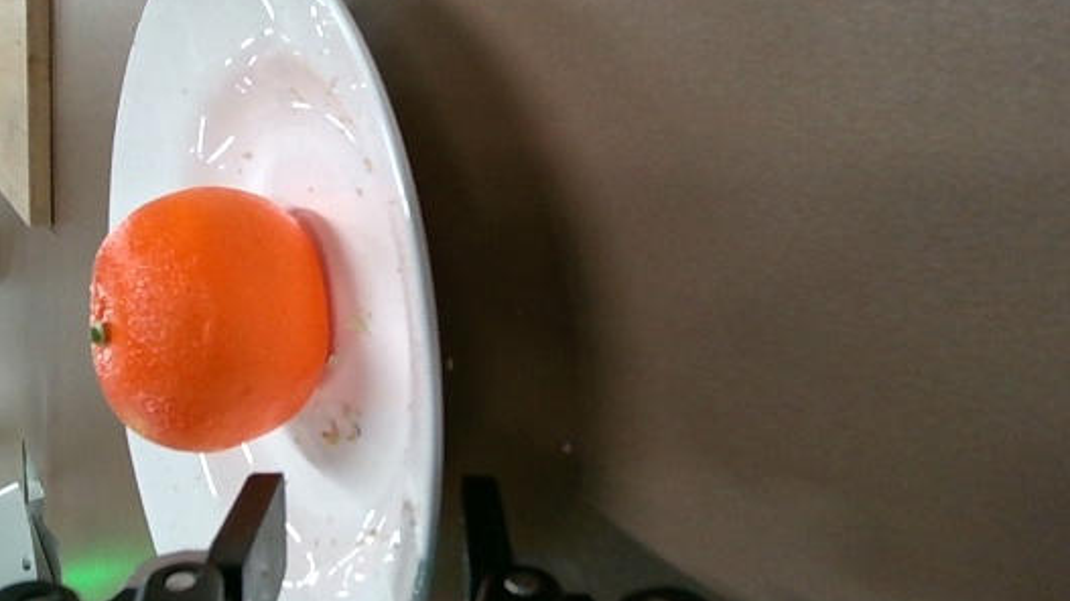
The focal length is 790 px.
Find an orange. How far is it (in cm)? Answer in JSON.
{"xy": [210, 305], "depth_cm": 19.6}
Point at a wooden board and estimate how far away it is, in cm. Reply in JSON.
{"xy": [11, 130], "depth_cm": 63.6}
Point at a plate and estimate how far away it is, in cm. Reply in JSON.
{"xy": [250, 86], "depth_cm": 24.5}
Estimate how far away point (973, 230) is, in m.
0.101
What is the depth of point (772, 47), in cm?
12.2
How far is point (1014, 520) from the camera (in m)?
0.099
